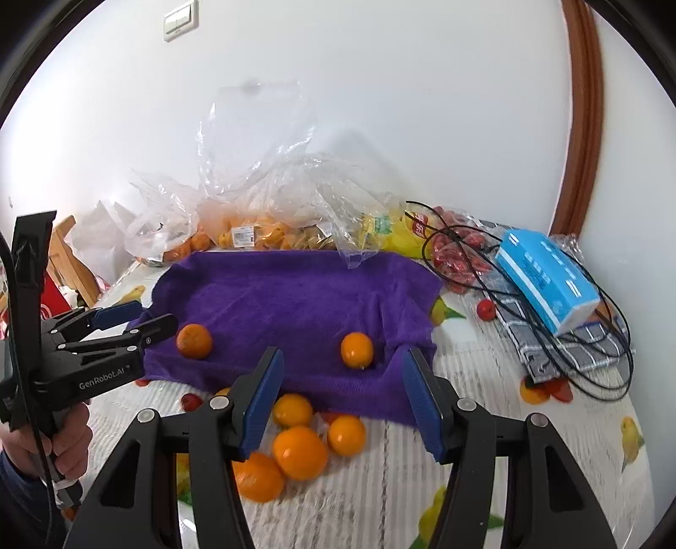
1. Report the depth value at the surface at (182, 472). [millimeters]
Estimated at 155 mm.
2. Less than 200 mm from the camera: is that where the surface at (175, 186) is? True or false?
False
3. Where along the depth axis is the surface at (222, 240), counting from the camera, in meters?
Approximately 0.457 m.
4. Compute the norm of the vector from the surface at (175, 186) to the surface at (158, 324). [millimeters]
307 mm or so.
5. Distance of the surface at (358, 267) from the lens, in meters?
The surface at (358, 267) sits about 0.357 m away.
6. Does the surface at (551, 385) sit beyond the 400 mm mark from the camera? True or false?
False
